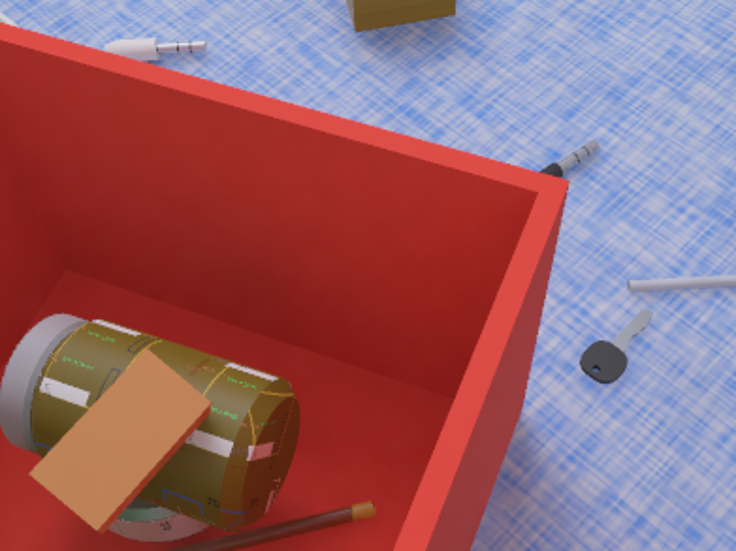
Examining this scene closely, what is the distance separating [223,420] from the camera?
1.211 feet

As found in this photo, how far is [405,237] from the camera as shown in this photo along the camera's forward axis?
0.392m

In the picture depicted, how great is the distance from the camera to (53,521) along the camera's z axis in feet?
1.496

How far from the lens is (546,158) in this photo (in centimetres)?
57.2

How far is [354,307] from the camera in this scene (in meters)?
0.451

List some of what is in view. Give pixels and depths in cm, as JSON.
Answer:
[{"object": "block", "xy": [123, 440], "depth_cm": 34.1}]
